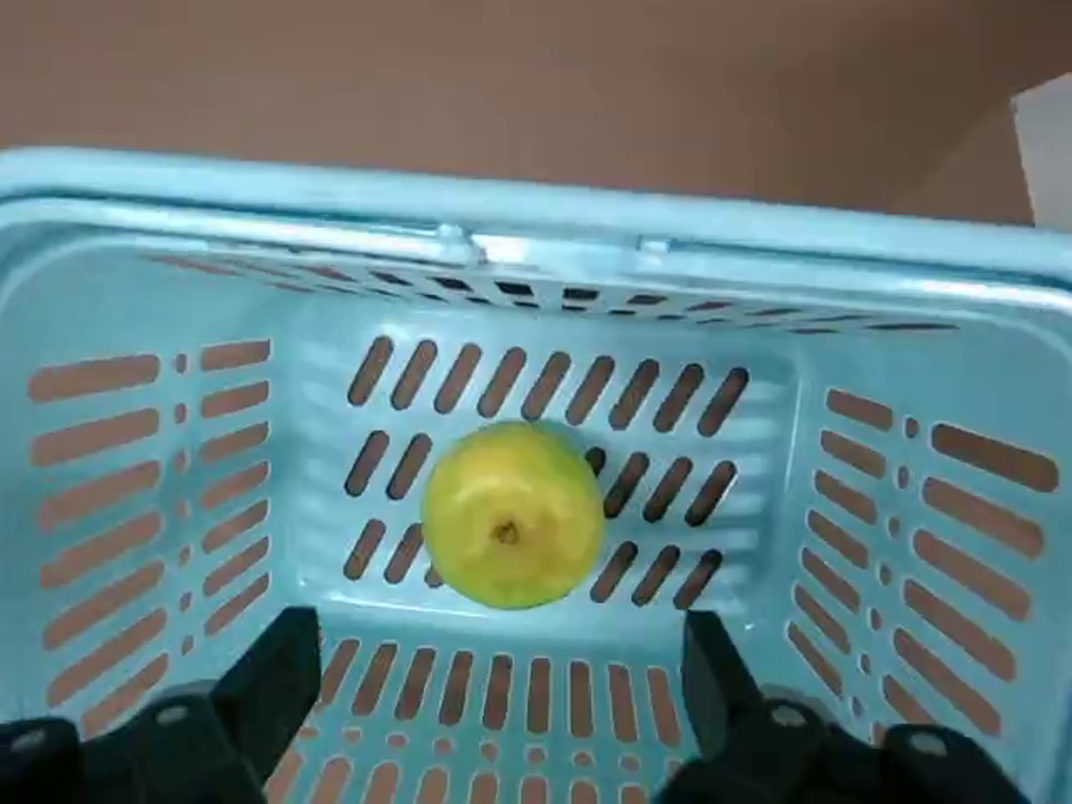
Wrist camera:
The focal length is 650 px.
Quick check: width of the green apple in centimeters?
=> About 7.7 centimetres.
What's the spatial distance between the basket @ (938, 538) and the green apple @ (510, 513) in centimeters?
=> About 15.5 centimetres.
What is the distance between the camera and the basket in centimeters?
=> About 22.0 centimetres.
